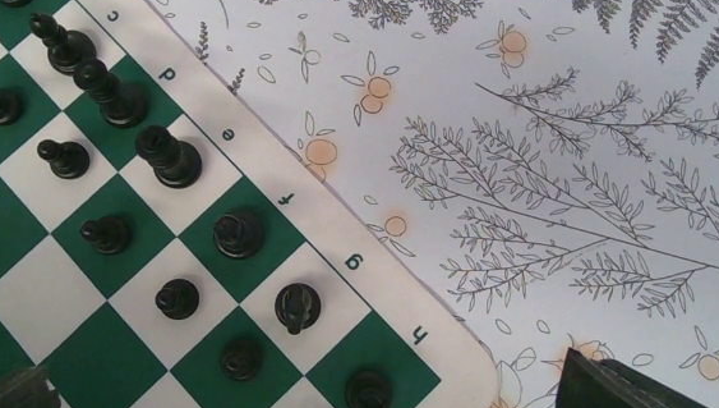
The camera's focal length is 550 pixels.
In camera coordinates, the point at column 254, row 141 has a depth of 224 mm.
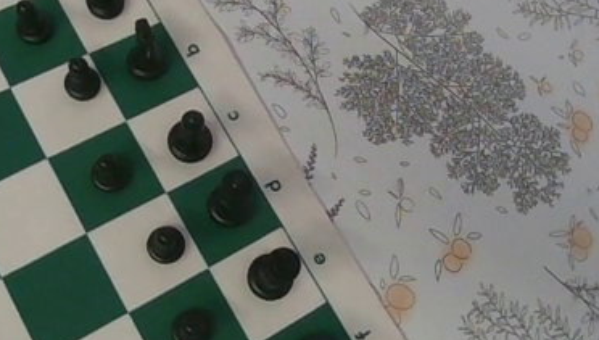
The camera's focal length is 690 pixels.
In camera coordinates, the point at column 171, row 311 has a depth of 284 mm.
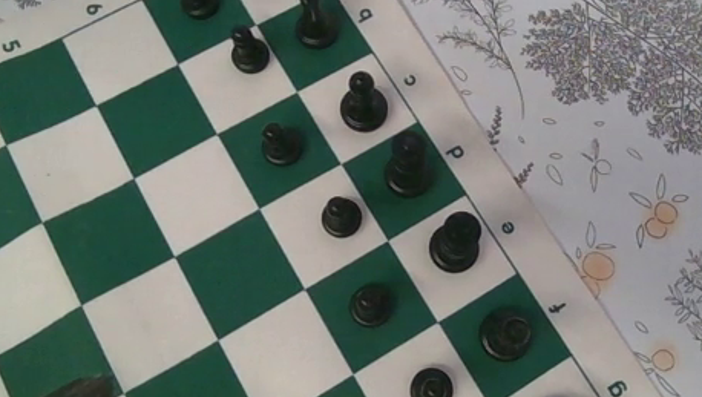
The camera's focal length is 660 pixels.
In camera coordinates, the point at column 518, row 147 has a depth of 268 mm.
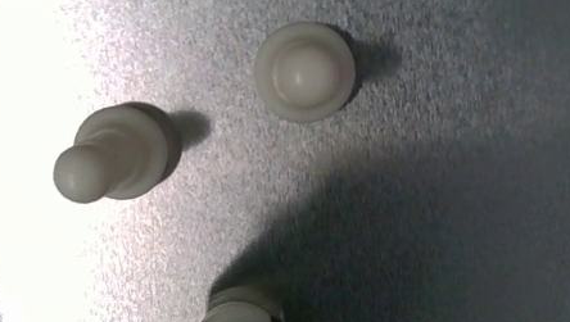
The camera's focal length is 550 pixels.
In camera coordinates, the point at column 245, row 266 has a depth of 99 mm.
